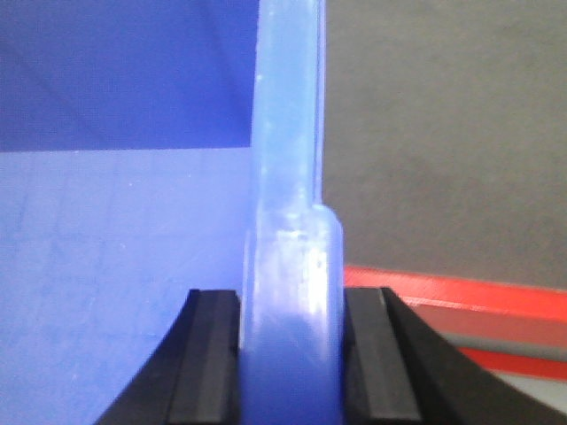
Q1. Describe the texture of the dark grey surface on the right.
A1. Finely speckled

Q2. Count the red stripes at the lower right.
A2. Two

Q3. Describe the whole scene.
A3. A long, smooth blue object runs down the middle of the view, with dark gripper parts on either side of it at the bottom. A large blue surface fills the left side, darker at the top than below. On the right is a dark grey surface, with red further down.

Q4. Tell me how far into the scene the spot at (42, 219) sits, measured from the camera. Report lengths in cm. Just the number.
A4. 30.9

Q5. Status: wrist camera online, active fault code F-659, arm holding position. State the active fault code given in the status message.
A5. The active fault code is F-659.

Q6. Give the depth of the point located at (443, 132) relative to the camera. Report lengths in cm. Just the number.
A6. 57.0

